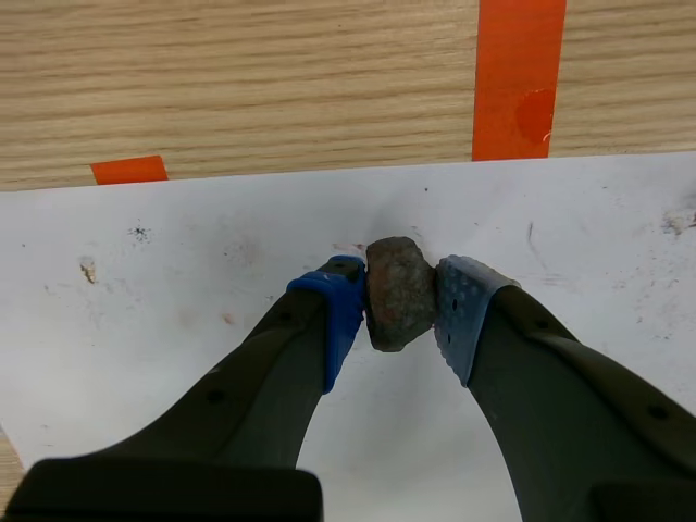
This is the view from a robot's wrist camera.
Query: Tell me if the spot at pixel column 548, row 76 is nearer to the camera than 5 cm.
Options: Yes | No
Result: No
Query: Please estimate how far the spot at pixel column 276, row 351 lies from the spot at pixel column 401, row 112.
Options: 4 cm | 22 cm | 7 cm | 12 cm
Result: 7 cm
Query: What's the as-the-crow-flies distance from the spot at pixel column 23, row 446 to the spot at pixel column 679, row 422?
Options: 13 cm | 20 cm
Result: 20 cm
